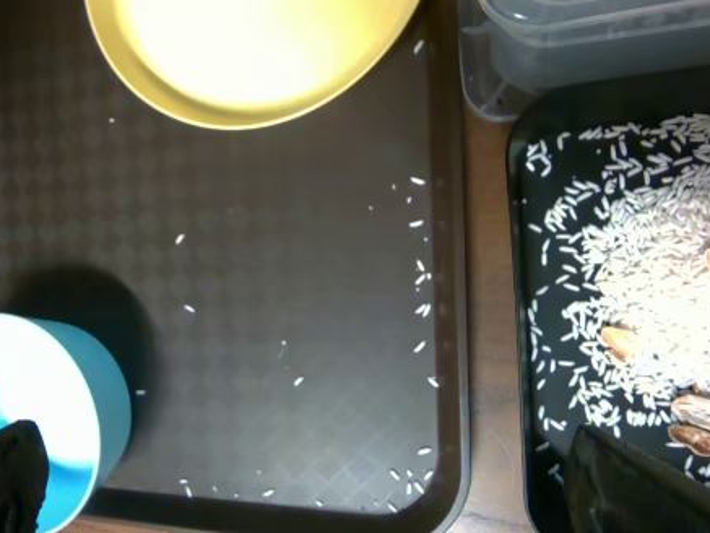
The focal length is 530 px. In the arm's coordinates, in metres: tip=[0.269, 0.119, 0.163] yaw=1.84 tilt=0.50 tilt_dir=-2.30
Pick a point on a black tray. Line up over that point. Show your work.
Black tray: at (85, 179)
Going straight down, the gripper lands at: (399, 343)
Offset right in the picture ≈ -0.180 m
Offset up in the picture ≈ 0.087 m
Picture right, in the arm's axes = (cos(yaw), sin(yaw)) = (cos(1.84), sin(1.84)) = (-0.266, 0.964)
Picture up, in the arm's axes = (-sin(yaw), cos(yaw)) = (-0.964, -0.266)
Move = offset right · picture right + offset up · picture up = -0.180 · (-0.266, 0.964) + 0.087 · (-0.964, -0.266) = (-0.036, -0.197) m
Target = tip + move = (0.269, 0.119) + (-0.036, -0.197) = (0.233, -0.078) m
Distance to move = √((-0.036)² + (-0.197)²) = 0.200 m
Lined up before moving (within 0.02 m)? 0.200 ≥ 0.02, so no
